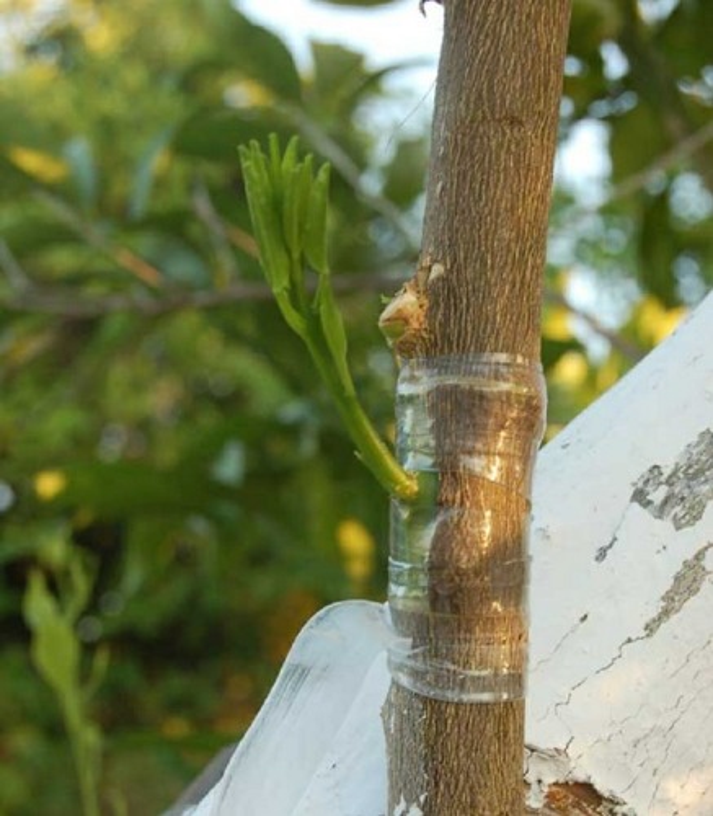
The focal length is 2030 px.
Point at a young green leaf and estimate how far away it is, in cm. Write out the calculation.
Location: (333, 332)
Edge pixels: (322, 276), (349, 394)
Size in pixels = √((349 − 322)² + (394 − 276)²) = 121 px
Physical size ≈ 1.9 cm
Depth = focal length × physical size / size in pixels = 2030 × 1.9 / 121 = 31.9 cm
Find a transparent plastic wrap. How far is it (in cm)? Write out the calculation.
Location: (464, 527)
Edge pixels: (454, 700), (473, 358)
Size in pixels = √((473 − 454)² + (700 − 358)²) = 343 px
Physical size ≈ 5.6 cm
Depth = focal length × physical size / size in pixels = 2030 × 5.6 / 343 = 33.1 cm
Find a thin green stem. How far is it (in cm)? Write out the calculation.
Location: (363, 430)
Edge pixels: (305, 338), (407, 500)
Size in pixels = √((407 − 305)² + (500 − 338)²) = 191 px
Physical size ≈ 3.0 cm
Depth = focal length × physical size / size in pixels = 2030 × 3.0 / 191 = 31.9 cm
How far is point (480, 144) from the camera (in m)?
0.329
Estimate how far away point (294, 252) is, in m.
0.316
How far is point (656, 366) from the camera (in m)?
0.397
